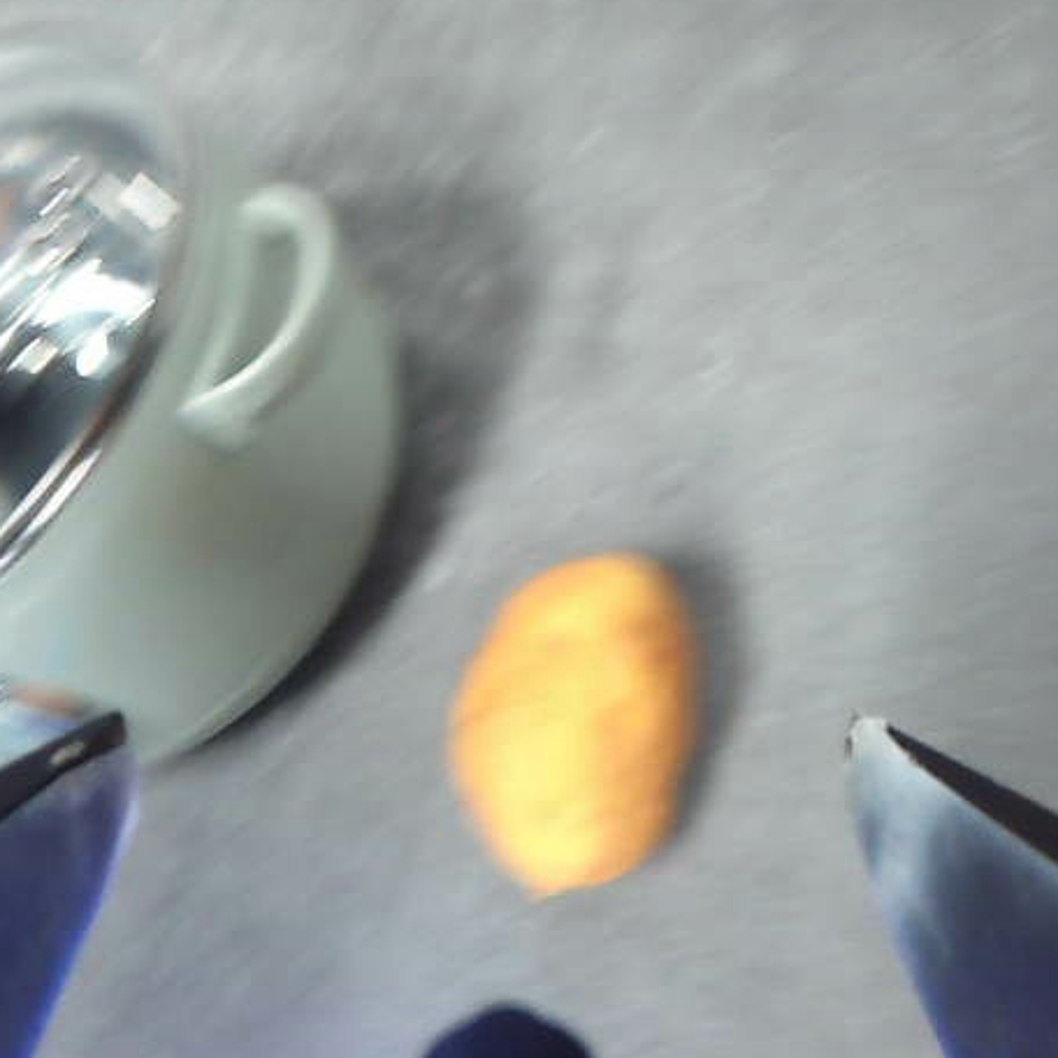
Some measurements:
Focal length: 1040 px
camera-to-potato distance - 273 mm
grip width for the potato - 69 mm
